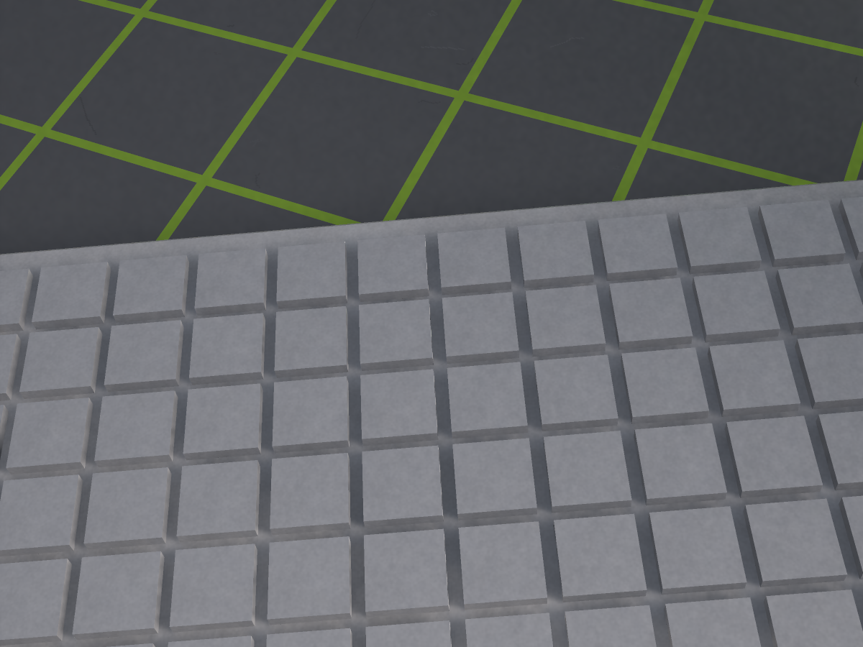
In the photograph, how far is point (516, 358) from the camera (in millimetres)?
259

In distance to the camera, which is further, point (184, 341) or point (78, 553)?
point (184, 341)

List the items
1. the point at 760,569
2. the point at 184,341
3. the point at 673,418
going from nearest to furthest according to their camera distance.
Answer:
the point at 760,569 → the point at 673,418 → the point at 184,341

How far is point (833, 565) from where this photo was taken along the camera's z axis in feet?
0.735

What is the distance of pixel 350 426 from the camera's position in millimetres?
252

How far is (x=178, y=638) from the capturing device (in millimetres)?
228

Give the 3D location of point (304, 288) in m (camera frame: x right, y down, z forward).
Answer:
(-0.029, -0.008, 0.271)

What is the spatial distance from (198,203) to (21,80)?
7.7cm

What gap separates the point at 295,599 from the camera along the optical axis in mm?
228

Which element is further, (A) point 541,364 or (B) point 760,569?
(A) point 541,364

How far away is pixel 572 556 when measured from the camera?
22.9cm

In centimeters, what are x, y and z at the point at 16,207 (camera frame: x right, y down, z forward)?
(-11.2, -3.1, 31.5)

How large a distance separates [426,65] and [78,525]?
164 mm

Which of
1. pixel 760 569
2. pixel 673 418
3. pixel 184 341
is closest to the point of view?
pixel 760 569

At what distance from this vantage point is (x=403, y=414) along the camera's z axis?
0.250 m

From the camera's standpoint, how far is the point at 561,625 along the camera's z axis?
0.735ft

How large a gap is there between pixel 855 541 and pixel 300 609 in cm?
10.8

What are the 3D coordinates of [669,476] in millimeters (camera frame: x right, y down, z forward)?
(48, 31, 237)

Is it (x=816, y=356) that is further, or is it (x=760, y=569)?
(x=816, y=356)

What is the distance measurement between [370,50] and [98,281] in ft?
0.368

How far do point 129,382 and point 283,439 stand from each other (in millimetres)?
39

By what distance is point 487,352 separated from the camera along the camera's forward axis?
0.257 meters
